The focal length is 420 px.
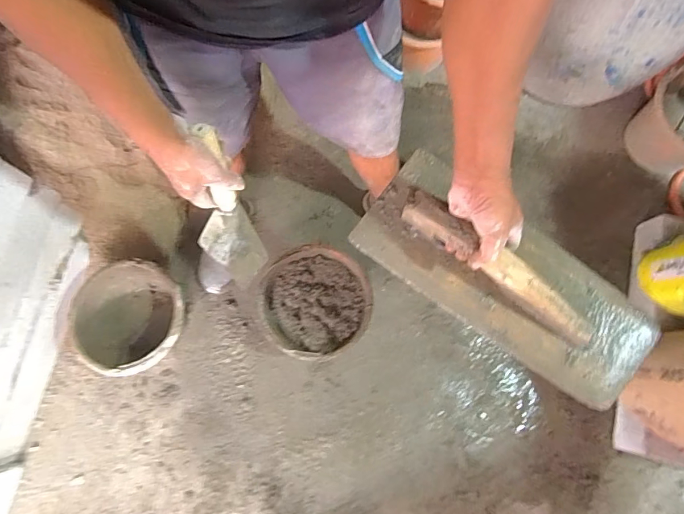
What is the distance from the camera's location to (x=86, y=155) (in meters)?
0.955

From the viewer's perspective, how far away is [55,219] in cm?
96.3

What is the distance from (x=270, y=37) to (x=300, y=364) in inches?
31.27

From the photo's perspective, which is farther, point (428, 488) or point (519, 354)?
point (428, 488)

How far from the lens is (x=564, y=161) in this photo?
1240 mm

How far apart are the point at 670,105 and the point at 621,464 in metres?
0.965

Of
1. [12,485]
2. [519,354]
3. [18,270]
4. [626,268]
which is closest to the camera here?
[519,354]

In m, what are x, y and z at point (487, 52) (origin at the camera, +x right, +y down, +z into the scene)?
(0.131, -0.184, 0.379)

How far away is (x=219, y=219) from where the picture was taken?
64.2 centimetres

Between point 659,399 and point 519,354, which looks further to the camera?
point 659,399

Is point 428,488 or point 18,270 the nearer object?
point 18,270

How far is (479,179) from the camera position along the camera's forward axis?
45.3 centimetres

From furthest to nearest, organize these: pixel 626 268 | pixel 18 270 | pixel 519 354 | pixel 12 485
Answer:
1. pixel 626 268
2. pixel 12 485
3. pixel 18 270
4. pixel 519 354

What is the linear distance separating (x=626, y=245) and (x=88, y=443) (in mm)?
1518

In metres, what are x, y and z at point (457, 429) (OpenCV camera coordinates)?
(0.288, 0.427, 1.049)

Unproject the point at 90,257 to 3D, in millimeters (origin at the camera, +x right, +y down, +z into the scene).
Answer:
(-646, 1, 1084)

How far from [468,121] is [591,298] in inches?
11.52

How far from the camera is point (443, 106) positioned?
49.73 inches

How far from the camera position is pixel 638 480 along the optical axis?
40.50 inches

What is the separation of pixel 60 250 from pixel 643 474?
58.96 inches

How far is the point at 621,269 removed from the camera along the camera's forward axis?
118.3 cm

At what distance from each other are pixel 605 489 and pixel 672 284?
20.34 inches

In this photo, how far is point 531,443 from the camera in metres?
1.057
